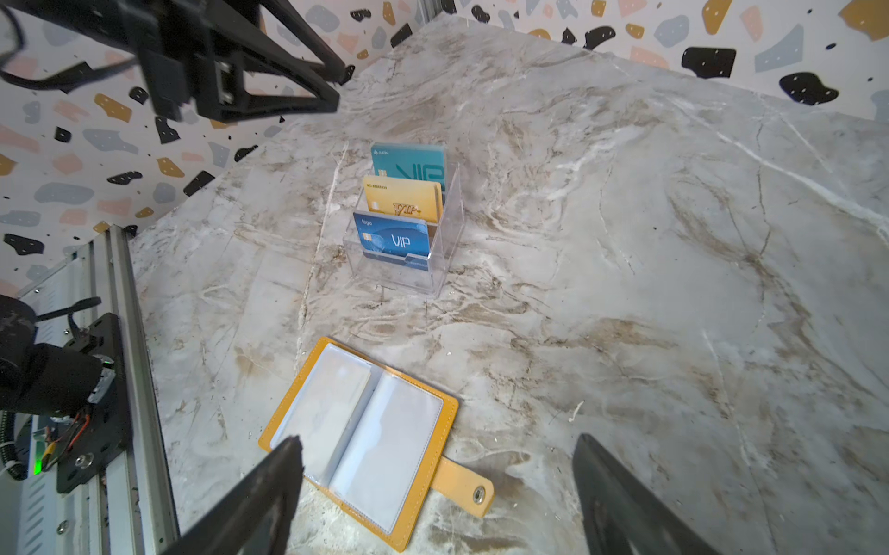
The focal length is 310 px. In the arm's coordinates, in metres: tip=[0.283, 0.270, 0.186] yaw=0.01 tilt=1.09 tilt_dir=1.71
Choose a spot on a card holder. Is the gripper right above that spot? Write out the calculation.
Card holder: at (378, 438)
Spot straight below the gripper: (485, 480)
Offset right in the image ≈ -0.087 m
Offset up in the image ≈ 0.031 m
Image right, in the arm's axes = (cos(yaw), sin(yaw)) = (cos(0.01), sin(0.01)) = (1.000, 0.010)
Image up, in the arm's axes = (-sin(yaw), cos(yaw)) = (-0.010, 1.000)
Move = offset right × image right + offset up × image up = -0.087 × (1.000, 0.010) + 0.031 × (-0.010, 1.000) = (-0.087, 0.030) m
New position = tip + move = (0.283, 0.270) + (-0.087, 0.030) = (0.196, 0.300) m
Distance to move = √((-0.087)² + 0.030²) = 0.092 m
Lined up (within 0.02 m)? 0.092 ≥ 0.02, so no
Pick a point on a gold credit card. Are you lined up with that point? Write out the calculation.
Gold credit card: at (396, 197)
Spot straight below the gripper: (485, 480)
Offset right in the image ≈ -0.064 m
Offset up in the image ≈ 0.230 m
Image right, in the arm's axes = (cos(yaw), sin(yaw)) = (cos(0.01), sin(0.01)) = (1.000, 0.010)
Image up, in the arm's axes = (-sin(yaw), cos(yaw)) = (-0.010, 1.000)
Move = offset right × image right + offset up × image up = -0.064 × (1.000, 0.010) + 0.230 × (-0.010, 1.000) = (-0.066, 0.229) m
New position = tip + move = (0.283, 0.270) + (-0.066, 0.229) = (0.217, 0.499) m
Distance to move = √((-0.066)² + 0.229²) = 0.238 m
Lined up (within 0.02 m)? 0.238 ≥ 0.02, so no
